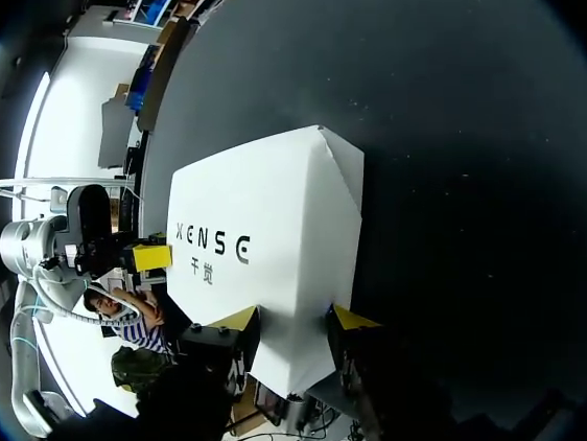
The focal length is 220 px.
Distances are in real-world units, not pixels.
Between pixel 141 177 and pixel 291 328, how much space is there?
1.382 m

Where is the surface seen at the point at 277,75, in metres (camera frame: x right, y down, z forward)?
(-0.015, -0.131, 0.168)

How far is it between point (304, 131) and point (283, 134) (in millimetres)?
12

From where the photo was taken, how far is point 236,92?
0.215 m

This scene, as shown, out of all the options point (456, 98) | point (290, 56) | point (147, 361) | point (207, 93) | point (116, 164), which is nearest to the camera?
point (456, 98)

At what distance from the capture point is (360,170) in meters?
0.109

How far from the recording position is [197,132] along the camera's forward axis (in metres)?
0.281

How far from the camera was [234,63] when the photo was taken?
231 mm

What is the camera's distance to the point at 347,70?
12.0cm

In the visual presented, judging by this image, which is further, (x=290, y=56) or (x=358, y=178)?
(x=290, y=56)

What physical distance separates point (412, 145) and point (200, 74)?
414mm

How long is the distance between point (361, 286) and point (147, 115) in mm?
1826

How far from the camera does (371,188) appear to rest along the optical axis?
11.0 cm

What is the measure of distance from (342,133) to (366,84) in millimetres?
37

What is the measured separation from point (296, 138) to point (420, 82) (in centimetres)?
7.8

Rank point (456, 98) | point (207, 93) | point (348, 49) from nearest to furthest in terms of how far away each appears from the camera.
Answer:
point (456, 98)
point (348, 49)
point (207, 93)

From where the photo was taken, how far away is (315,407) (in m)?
0.785

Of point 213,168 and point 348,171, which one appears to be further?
point 213,168

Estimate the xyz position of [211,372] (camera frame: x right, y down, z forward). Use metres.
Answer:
(-0.028, 0.050, 0.057)

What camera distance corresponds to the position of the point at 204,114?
273mm

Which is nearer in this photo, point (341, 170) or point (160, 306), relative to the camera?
point (341, 170)

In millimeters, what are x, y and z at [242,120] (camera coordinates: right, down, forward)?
(-50, -99, 199)

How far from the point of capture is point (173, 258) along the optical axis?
201 millimetres
